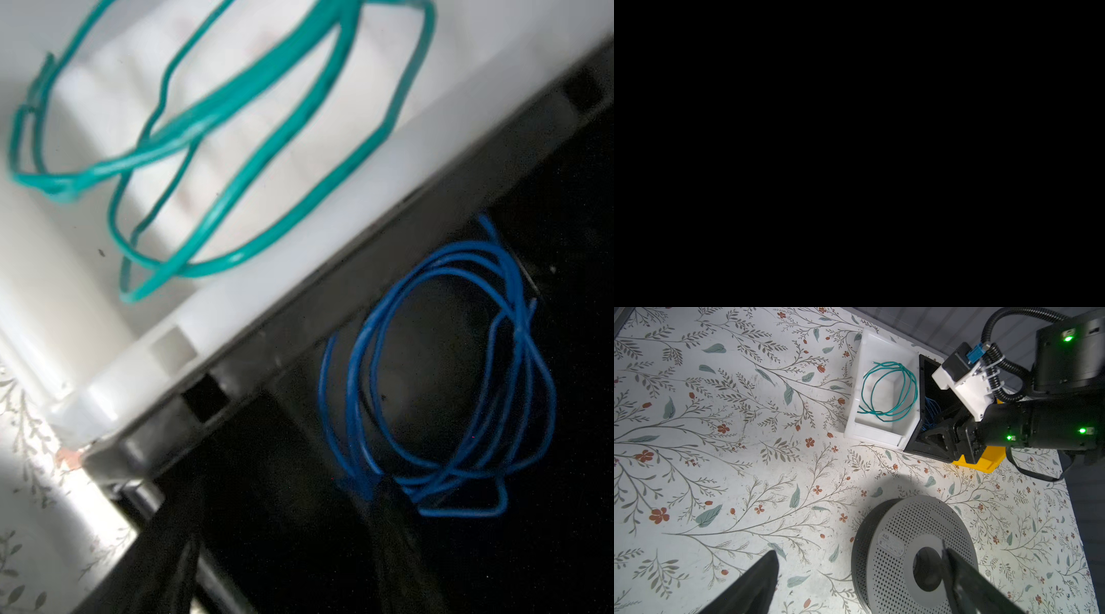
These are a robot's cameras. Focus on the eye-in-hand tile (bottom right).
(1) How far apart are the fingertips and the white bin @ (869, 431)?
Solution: 234 millimeters.
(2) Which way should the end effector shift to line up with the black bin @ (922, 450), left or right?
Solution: Right.
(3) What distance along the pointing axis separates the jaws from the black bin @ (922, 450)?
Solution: 259 millimeters.
